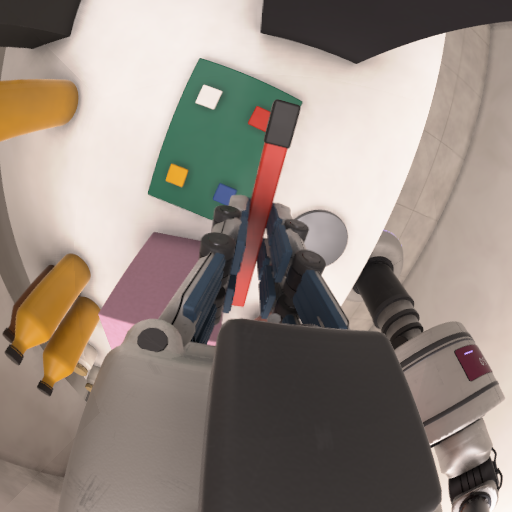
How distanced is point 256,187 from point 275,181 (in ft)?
0.041

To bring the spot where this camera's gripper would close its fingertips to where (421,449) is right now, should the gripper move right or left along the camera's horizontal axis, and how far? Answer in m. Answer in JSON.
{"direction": "right", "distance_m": 0.024}

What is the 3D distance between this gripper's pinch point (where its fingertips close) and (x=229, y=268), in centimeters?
5.3

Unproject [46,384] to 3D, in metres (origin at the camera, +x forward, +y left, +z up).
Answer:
(0.252, 0.386, -0.237)

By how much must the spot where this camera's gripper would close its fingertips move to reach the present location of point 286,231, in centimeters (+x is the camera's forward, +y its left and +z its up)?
(-3.0, -1.7, 0.5)

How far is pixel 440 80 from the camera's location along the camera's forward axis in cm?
68.4

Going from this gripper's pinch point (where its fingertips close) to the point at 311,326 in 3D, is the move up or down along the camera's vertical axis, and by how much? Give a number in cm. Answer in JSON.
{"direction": "down", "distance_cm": 2.1}

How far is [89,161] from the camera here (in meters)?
0.272

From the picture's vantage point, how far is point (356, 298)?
0.931 m

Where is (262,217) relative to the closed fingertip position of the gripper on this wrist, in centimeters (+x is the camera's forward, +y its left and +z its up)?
(0.1, -0.6, 1.7)

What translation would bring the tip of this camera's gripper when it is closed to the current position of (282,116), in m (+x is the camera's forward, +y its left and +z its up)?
(-0.035, -0.017, 0.071)

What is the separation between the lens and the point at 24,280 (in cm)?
62.7

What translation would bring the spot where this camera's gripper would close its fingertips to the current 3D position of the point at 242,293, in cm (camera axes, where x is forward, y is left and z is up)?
(3.7, 0.9, -3.9)

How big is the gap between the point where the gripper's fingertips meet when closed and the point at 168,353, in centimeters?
10.8

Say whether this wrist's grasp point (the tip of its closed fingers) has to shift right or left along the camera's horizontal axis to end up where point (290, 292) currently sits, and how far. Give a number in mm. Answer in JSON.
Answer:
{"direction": "right", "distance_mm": 17}

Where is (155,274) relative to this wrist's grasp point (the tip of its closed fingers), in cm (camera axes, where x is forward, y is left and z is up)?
(11.5, 12.2, -3.1)

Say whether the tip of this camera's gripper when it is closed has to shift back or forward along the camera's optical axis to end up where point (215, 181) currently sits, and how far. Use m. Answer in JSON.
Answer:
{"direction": "forward", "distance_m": 0.142}

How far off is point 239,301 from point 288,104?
15.1 centimetres

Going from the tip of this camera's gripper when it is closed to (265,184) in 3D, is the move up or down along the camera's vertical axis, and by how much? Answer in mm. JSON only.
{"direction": "up", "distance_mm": 36}
